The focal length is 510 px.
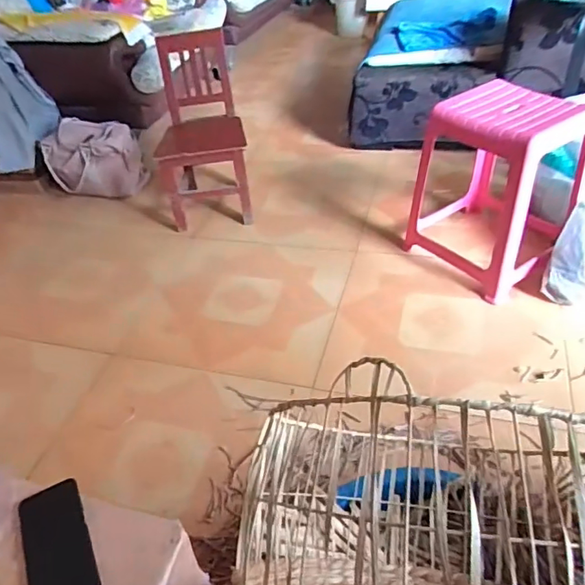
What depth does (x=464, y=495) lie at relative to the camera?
90.6 cm

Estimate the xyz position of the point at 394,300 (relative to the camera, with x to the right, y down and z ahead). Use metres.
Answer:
(0.294, 0.025, 1.485)

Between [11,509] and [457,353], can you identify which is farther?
[457,353]

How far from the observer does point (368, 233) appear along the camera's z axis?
5.774 ft

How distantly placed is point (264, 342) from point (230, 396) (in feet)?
0.67

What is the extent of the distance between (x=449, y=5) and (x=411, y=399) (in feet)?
7.65

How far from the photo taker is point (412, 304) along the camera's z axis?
148.1 cm

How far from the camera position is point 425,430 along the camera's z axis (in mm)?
1136

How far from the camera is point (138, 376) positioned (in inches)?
52.57

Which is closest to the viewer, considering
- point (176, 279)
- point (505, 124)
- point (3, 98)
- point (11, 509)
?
point (11, 509)

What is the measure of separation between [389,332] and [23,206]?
1563mm

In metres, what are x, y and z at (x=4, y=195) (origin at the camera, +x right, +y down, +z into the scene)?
(-1.206, -0.401, 2.093)

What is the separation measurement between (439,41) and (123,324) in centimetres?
160.2

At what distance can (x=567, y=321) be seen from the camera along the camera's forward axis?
140.9 centimetres

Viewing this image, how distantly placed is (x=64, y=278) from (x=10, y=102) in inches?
32.98

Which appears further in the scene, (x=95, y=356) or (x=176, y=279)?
(x=176, y=279)

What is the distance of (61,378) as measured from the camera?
4.420 feet

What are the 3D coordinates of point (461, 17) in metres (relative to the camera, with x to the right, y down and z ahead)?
(0.676, -1.098, 2.159)

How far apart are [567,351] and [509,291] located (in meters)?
0.22

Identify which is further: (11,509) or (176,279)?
(176,279)

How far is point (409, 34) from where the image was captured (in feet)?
7.05

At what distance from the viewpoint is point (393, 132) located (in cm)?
208.5

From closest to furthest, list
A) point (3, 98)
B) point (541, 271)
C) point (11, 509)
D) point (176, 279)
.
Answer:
point (11, 509) < point (541, 271) < point (176, 279) < point (3, 98)
